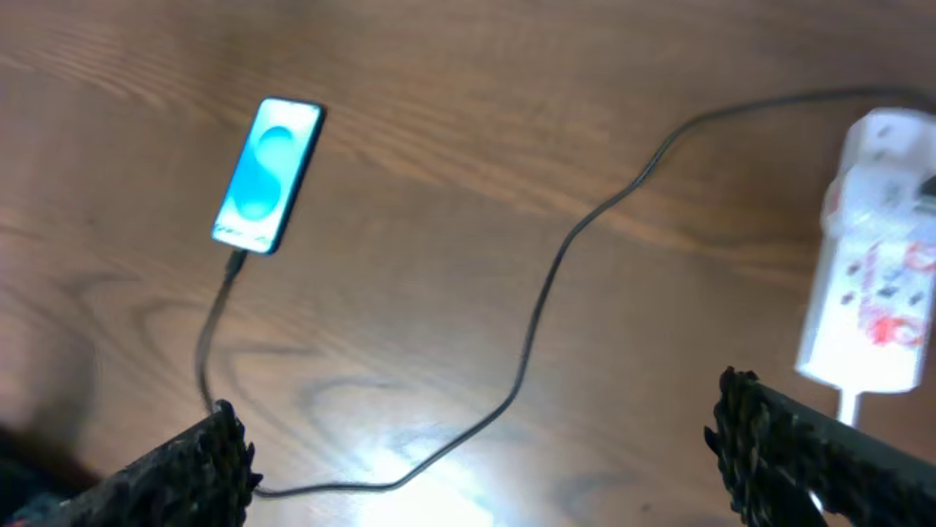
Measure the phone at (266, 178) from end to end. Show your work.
Real size ~ 16.0 cm
Opposite edges: (242, 247), (295, 100)
Size in the image = sqrt((295 - 242)**2 + (247 - 100)**2) = 156 px
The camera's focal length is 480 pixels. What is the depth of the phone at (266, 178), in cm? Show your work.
Distance = focal length * real size / size in the image = 480 * 16.0 / 156 = 49.2 cm
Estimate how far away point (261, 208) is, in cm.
46.8
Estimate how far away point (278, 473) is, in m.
0.420
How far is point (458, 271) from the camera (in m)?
0.424
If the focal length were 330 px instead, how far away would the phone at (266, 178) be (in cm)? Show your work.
Distance = focal length * real size / size in the image = 330 * 16.0 / 156 = 33.8 cm
